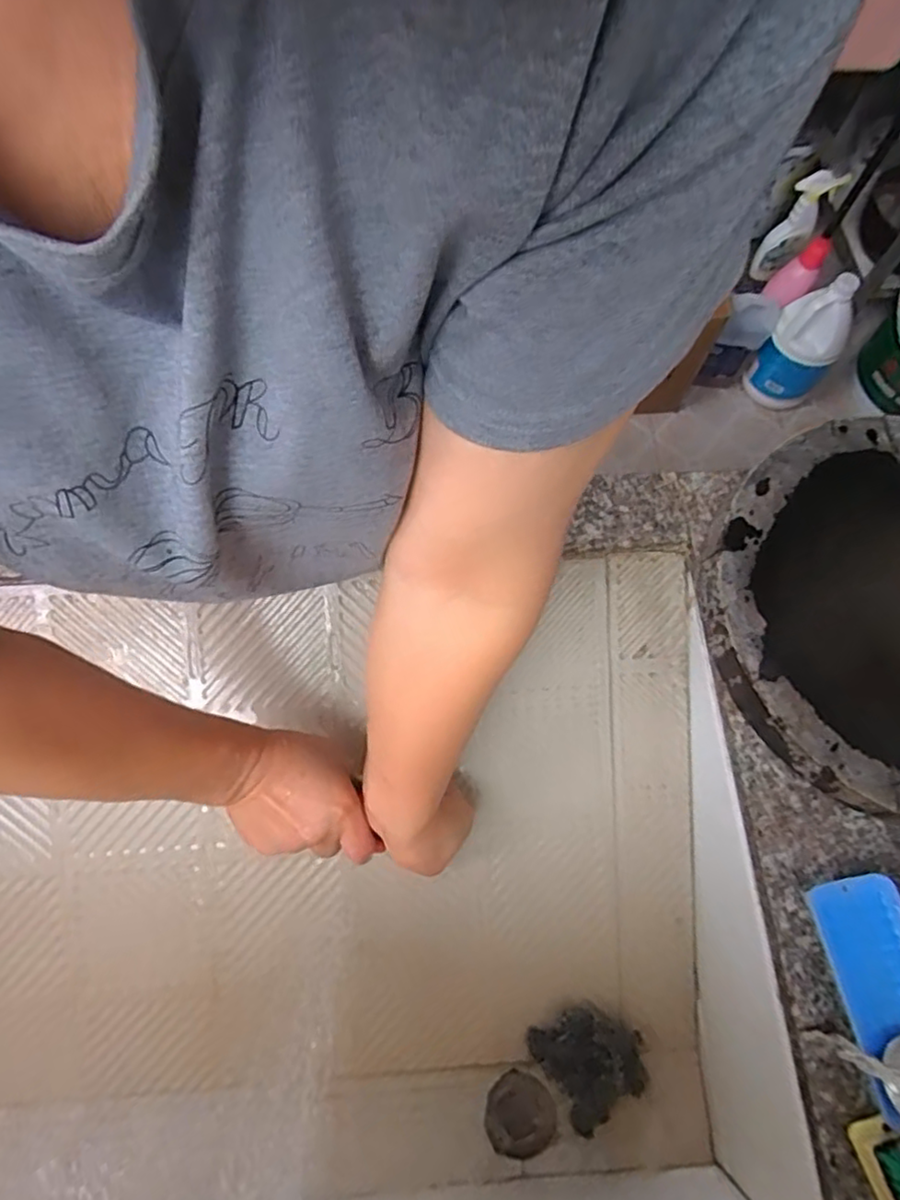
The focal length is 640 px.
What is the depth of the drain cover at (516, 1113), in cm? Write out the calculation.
Opposite edges: (519, 1068), (519, 1160)
Physical size ≈ 8.0 cm
Apparent size = 1160 - 1068 = 92 px
Distance from the camera = focal length * physical size / apparent size = 640 * 8.0 / 92 = 55.7 cm
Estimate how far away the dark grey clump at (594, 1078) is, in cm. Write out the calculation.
Opposite edges: (529, 1028), (593, 1136)
Physical size ≈ 10.5 cm
Apparent size = sqrt((593 - 529)^2 + (1136 - 1028)^2) = 126 px
Distance from the camera = focal length * physical size / apparent size = 640 * 10.5 / 126 = 53.3 cm
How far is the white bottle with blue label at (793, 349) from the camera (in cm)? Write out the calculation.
Opposite edges: (847, 272), (768, 408)
Physical size ≈ 34.7 cm
Apparent size = sqrt((847 - 768)^2 + (408 - 272)^2) = 157 px
Distance from the camera = focal length * physical size / apparent size = 640 * 34.7 / 157 = 141.5 cm
